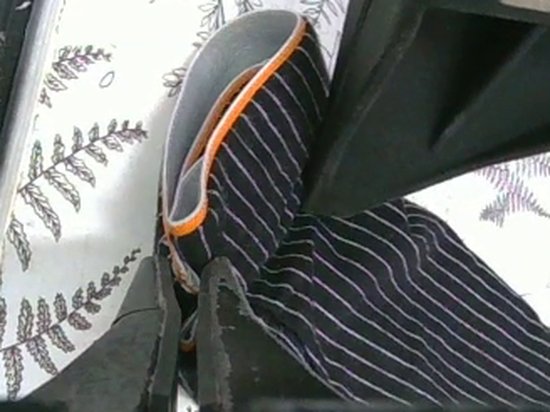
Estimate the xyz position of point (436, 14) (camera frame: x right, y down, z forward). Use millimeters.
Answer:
(30, -36, 137)

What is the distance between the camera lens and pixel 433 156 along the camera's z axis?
0.548 ft

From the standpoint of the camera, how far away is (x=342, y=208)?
0.182 meters

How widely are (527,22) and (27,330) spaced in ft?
0.381

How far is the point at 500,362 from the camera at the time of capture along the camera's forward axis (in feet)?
0.816

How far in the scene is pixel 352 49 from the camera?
0.160 meters

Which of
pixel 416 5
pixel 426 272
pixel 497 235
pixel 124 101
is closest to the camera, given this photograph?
pixel 416 5

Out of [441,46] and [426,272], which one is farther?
[426,272]

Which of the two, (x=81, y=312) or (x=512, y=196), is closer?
(x=81, y=312)

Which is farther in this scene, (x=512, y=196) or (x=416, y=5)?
(x=512, y=196)

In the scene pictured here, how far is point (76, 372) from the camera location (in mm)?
87

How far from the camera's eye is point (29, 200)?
0.499 feet

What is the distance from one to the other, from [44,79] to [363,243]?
9.6 cm

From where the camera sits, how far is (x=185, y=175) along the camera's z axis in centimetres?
15.1

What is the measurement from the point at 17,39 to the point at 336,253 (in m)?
0.097

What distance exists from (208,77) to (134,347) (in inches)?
3.60

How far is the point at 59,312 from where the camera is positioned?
0.516 ft

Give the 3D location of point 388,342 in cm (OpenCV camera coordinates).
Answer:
(3.1, 3.8, 20.9)

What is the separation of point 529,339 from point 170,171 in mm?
158

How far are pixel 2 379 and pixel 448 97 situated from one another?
0.110 metres

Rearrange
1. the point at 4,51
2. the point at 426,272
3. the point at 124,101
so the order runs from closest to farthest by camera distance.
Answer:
the point at 4,51
the point at 124,101
the point at 426,272

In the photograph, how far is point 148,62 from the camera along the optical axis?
173 mm

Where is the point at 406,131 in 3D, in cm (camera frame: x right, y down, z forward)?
(2.8, -1.6, 16.1)
